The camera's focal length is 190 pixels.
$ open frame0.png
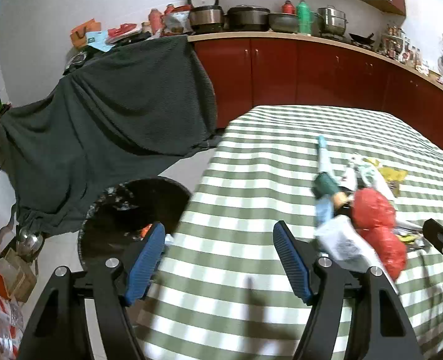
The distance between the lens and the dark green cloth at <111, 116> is 112 cm.
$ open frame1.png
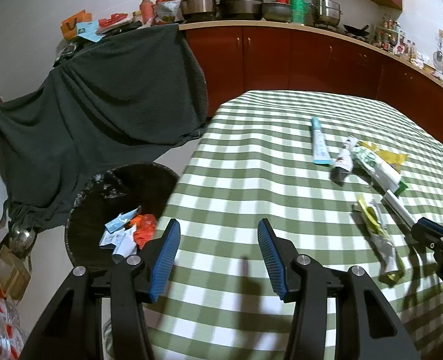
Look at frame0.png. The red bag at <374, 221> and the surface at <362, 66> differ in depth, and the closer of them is the red bag at <374, 221>.
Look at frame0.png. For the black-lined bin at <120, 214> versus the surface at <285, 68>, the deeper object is the surface at <285, 68>.
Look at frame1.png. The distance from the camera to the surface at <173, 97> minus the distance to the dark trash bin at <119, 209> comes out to 82 cm.
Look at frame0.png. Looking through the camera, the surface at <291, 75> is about 114 cm away.
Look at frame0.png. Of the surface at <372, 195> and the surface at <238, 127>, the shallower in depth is the surface at <372, 195>.
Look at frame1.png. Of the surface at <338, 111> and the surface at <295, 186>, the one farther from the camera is the surface at <338, 111>.
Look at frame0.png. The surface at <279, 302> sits 13 cm from the camera.
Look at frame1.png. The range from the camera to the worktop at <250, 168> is 21 cm.
